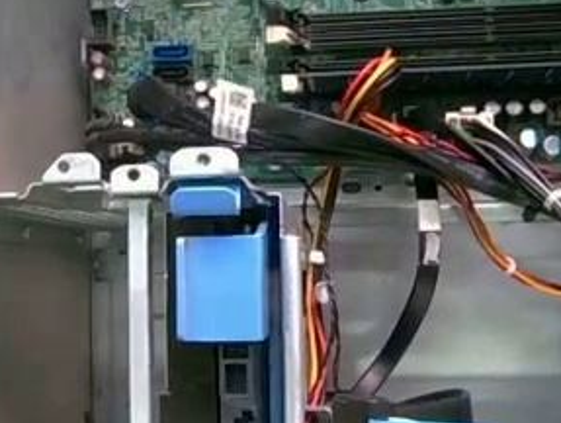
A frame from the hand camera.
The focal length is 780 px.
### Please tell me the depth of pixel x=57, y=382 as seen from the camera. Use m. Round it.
0.30 m

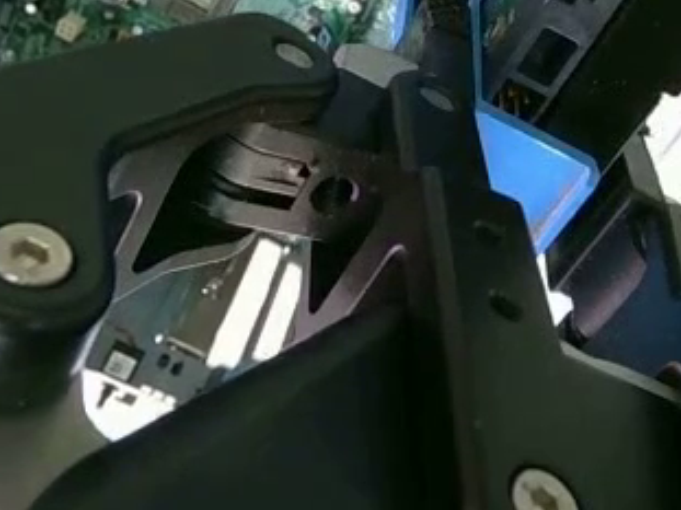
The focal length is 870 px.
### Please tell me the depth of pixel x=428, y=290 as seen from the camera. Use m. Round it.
0.08 m

